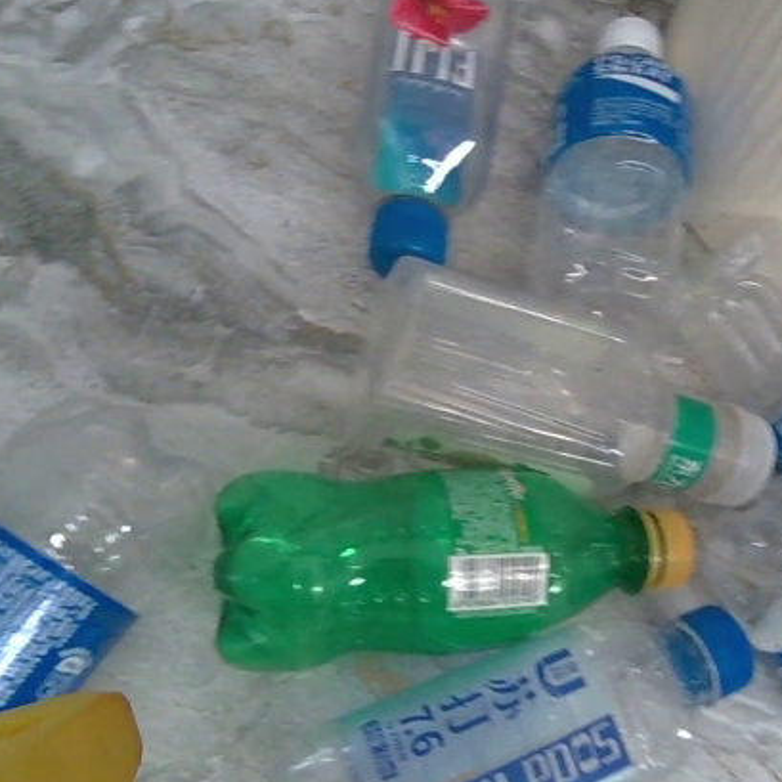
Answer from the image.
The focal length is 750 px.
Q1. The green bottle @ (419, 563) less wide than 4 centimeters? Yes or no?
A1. No

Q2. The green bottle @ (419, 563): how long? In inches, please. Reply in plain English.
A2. The object referred to as the green bottle @ (419, 563) is roughly 6.3 inches long.

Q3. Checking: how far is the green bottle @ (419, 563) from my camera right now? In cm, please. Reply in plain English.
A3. The green bottle @ (419, 563) appears at a camera distance of 22.6 centimeters.

